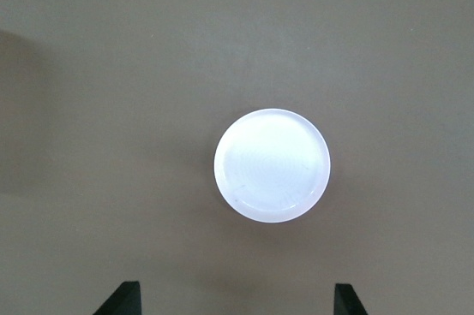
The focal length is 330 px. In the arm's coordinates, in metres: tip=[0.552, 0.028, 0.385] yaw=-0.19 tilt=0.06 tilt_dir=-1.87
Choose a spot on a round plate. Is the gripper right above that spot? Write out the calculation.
Round plate: at (273, 164)
Where the gripper would land: (255, 166)
Gap right in the picture: about 0.029 m
Gap up in the picture: about 0.003 m
Picture right, in the arm's axes = (cos(yaw), sin(yaw)) = (cos(-0.19), sin(-0.19)) = (0.982, -0.189)
Picture up, in the arm's axes = (-sin(yaw), cos(yaw)) = (0.189, 0.982)
Move = gap right * picture right + gap up * picture up = 0.029 * (0.982, -0.189) + 0.003 * (0.189, 0.982) = (0.029, -0.003) m
Goal = tip + move = (0.552, 0.028) + (0.029, -0.003) = (0.581, 0.025) m
Distance to move = sqrt(0.029^2 + (-0.003)^2) = 0.029 m
Lined up (within 0.02 m)? 0.029 >= 0.02, so no
